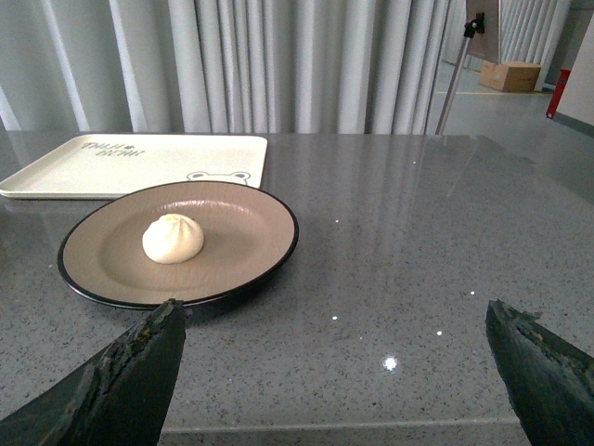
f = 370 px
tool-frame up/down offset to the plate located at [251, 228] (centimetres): down by 13.6
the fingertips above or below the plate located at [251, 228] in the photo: below
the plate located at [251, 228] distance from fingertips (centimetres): 31.6
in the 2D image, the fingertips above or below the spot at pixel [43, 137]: below
